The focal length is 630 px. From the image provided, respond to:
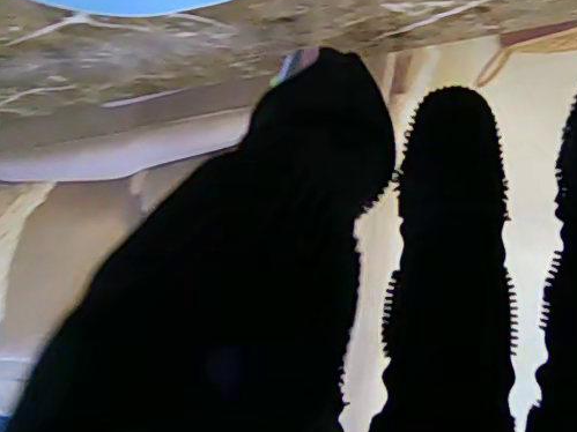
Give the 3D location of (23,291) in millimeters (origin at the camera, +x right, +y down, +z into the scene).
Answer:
(-280, 83, 760)

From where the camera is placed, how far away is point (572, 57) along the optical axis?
437 mm

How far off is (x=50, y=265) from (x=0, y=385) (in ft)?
0.45

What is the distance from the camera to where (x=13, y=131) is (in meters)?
0.84

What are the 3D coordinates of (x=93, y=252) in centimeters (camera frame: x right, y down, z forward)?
(-19.5, 3.8, 70.9)

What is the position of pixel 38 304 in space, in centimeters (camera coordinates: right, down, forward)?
(-25.7, 9.4, 73.8)

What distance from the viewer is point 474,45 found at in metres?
0.48

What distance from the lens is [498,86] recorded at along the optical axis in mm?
472

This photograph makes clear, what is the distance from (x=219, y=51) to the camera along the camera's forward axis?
540mm

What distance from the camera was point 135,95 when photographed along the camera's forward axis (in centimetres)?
70.9

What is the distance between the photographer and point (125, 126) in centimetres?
73.2

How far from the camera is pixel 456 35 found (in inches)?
18.28

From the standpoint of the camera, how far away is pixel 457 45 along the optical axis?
487 millimetres
